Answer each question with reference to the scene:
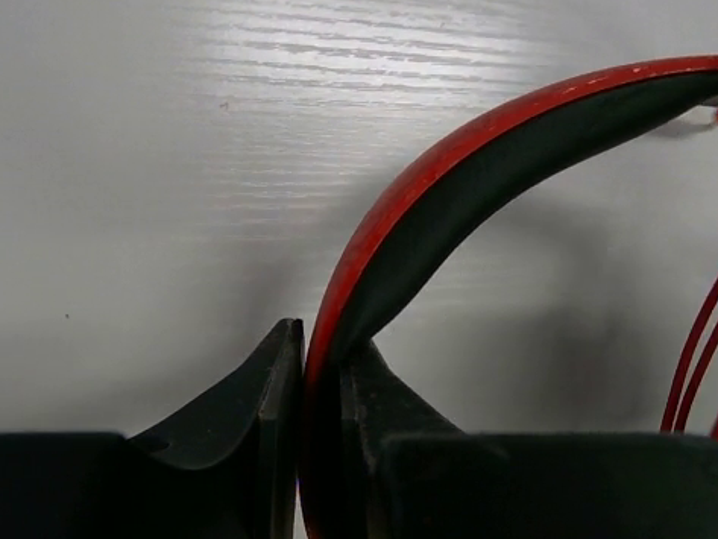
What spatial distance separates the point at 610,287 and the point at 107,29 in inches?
7.08

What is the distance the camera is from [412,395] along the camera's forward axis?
9.9cm

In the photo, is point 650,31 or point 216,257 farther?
point 650,31

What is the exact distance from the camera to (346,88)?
0.17 m

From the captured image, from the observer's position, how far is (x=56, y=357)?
6.19 inches

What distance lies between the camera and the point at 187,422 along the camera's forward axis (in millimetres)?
84

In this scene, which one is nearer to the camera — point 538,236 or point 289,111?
point 289,111

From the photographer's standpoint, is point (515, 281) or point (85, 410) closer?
point (85, 410)

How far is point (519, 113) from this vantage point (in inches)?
4.33

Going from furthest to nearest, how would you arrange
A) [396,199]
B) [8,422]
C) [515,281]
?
[515,281], [8,422], [396,199]

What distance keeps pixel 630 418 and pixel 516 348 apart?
0.06 metres

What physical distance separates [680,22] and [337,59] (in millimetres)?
128

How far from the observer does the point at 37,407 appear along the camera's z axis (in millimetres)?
157

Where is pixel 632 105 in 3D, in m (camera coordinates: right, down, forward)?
(0.051, -0.031, 0.111)

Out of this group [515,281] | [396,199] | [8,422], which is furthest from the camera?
[515,281]

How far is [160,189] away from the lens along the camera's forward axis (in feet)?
0.53

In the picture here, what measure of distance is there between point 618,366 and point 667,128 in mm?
87

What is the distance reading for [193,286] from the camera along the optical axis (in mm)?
167

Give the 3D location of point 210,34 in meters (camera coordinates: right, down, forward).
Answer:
(-0.041, -0.065, 0.162)

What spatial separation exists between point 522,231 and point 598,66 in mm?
62

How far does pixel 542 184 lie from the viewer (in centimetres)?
19.9

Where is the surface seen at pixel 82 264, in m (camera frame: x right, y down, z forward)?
(-0.074, -0.001, 0.157)

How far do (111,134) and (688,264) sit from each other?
7.95 inches
